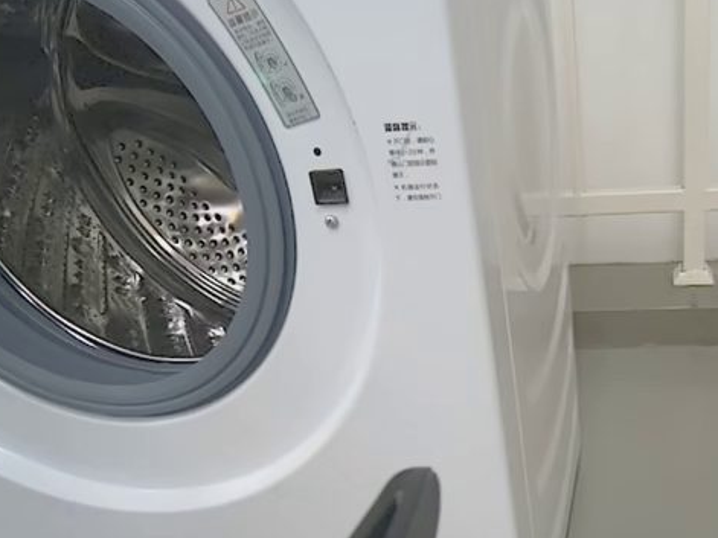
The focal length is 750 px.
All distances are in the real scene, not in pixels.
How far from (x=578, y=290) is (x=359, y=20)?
0.945 m

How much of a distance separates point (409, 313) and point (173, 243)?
41.3 cm

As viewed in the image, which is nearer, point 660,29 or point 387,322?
point 387,322

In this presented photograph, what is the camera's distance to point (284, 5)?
465 millimetres

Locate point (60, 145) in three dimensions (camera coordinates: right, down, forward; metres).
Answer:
(-0.278, -0.115, 0.845)

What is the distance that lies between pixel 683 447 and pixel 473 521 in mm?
497

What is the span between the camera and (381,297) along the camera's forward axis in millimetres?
503

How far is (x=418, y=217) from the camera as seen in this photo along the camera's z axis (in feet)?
1.543

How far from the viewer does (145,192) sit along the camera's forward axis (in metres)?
0.859

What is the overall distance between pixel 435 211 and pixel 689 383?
774 mm

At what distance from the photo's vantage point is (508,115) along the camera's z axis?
555 millimetres

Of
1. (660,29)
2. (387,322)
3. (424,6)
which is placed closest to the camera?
(424,6)

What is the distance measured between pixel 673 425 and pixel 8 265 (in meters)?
0.771

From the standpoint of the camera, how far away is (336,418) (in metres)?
0.550

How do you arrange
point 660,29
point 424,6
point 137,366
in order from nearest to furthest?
point 424,6
point 137,366
point 660,29

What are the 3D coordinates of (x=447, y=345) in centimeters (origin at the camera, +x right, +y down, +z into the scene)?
(5.5, 4.8, 49.6)

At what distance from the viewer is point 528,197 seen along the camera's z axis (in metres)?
0.626

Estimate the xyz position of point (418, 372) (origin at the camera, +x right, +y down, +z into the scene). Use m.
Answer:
(0.038, 0.068, 0.511)

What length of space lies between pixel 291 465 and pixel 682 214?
3.174 feet

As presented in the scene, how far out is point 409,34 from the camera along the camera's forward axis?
0.433 metres

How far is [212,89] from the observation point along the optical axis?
50.1cm

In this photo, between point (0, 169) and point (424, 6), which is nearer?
point (424, 6)
